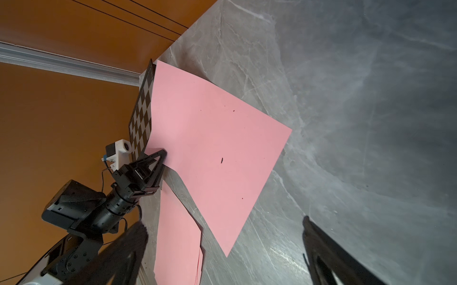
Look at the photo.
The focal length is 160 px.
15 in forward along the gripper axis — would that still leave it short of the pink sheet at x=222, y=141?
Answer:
no
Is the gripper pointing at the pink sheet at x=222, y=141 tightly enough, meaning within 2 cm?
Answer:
no
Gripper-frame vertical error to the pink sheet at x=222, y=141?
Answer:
1.2 in down
